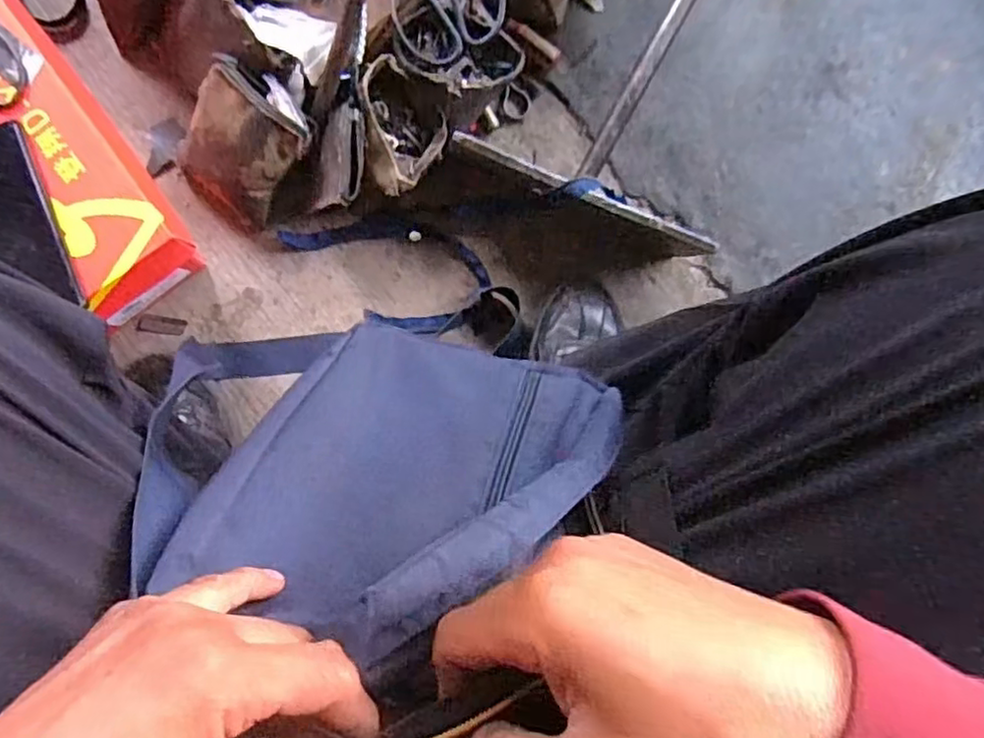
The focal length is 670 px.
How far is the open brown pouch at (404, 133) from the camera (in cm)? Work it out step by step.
Opposite edges: (387, 53), (387, 197)
Physical size: about 13.2 cm
Apparent size = 197 - 53 = 144 px
Depth = focal length * physical size / apparent size = 670 * 13.2 / 144 = 61.4 cm
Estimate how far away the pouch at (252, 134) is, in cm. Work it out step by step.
Opposite edges: (219, 57), (254, 232)
Physical size: about 16.5 cm
Apparent size = sqrt((254 - 219)^2 + (232 - 57)^2) = 178 px
Depth = focal length * physical size / apparent size = 670 * 16.5 / 178 = 62.1 cm
